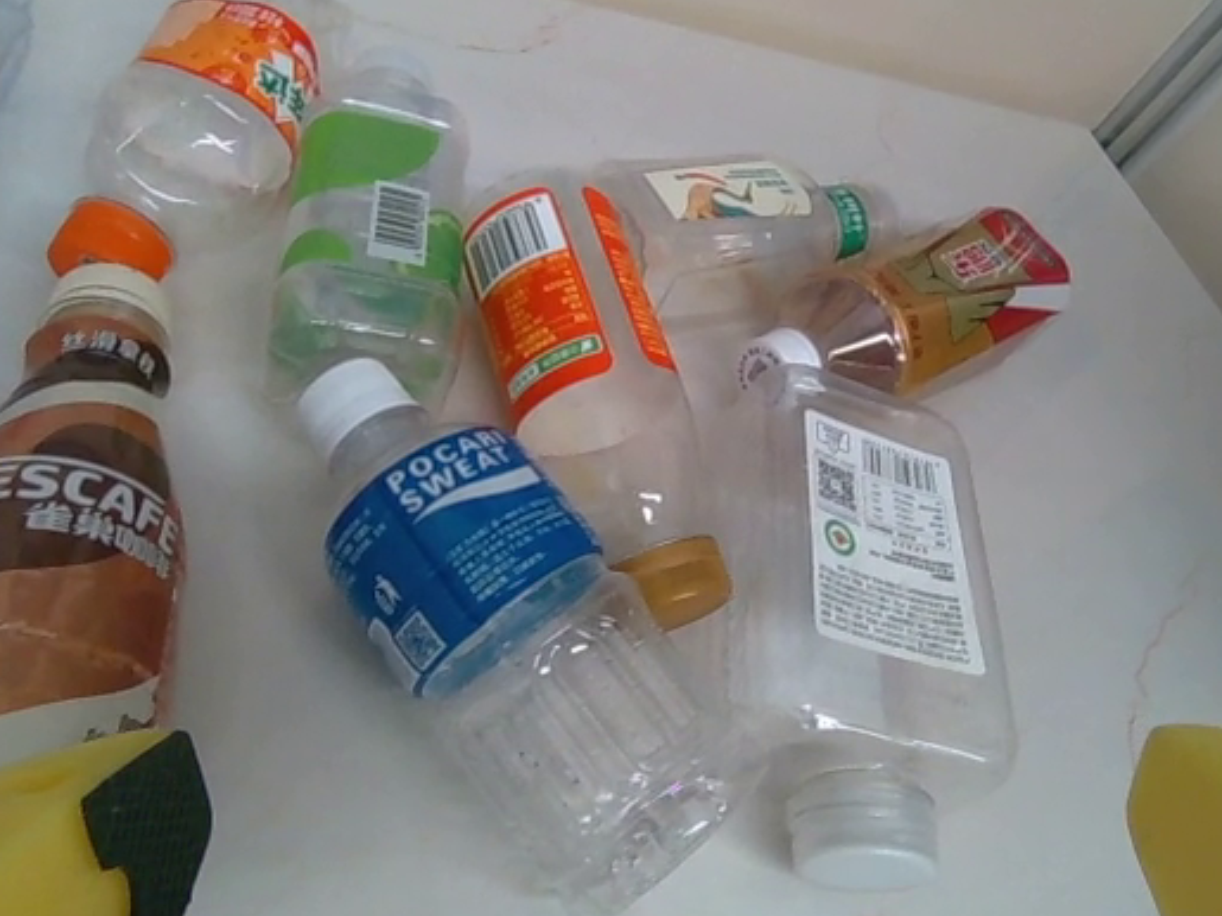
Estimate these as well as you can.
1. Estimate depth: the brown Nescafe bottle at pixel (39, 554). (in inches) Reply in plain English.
The brown Nescafe bottle at pixel (39, 554) appears at a camera distance of 7.4 in.
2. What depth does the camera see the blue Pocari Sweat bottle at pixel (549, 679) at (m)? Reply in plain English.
From the viewpoint of this photo, the blue Pocari Sweat bottle at pixel (549, 679) is 0.219 m away.
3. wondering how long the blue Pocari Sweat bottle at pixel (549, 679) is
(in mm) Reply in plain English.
The estimated length of the blue Pocari Sweat bottle at pixel (549, 679) is 157 mm.
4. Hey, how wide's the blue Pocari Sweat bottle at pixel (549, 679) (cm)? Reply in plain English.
To grasp the blue Pocari Sweat bottle at pixel (549, 679), the gripper must open about 6.0 cm.
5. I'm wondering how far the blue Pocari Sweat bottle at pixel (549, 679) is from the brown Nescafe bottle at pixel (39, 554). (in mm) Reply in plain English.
Between the brown Nescafe bottle at pixel (39, 554) and the blue Pocari Sweat bottle at pixel (549, 679), the distance is 110 mm.
